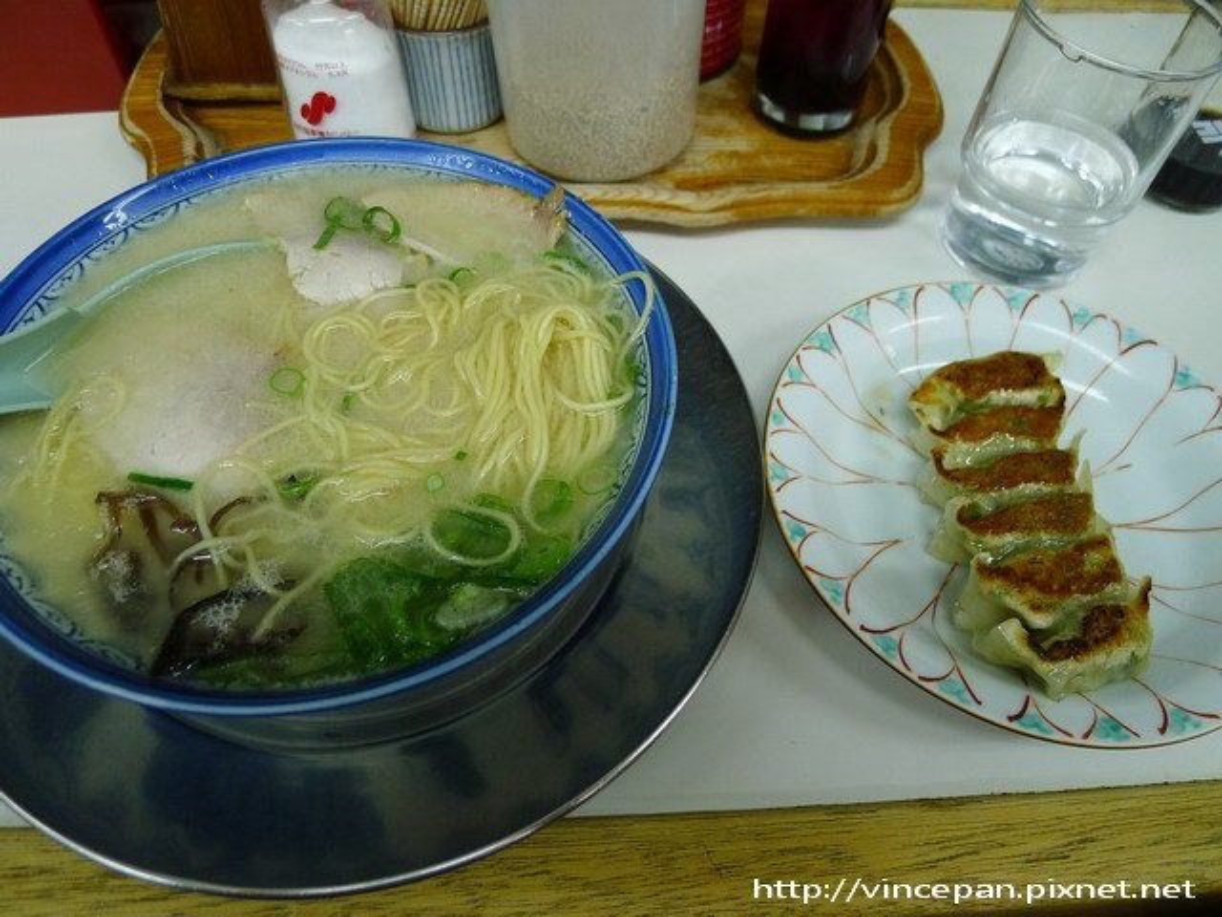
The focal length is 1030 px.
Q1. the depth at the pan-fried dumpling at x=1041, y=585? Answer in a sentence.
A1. The pan-fried dumpling at x=1041, y=585 sits about 408 millimeters away.

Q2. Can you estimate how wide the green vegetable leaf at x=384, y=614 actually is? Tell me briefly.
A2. 41 millimeters

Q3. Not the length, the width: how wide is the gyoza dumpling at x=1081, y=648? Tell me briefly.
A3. 30 millimeters wide.

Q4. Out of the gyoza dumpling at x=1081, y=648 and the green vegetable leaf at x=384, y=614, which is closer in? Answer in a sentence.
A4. Pretty sure it's the green vegetable leaf.

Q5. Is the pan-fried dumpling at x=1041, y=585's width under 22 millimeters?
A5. no

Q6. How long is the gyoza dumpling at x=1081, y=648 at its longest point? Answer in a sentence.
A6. I'd say 66 millimeters.

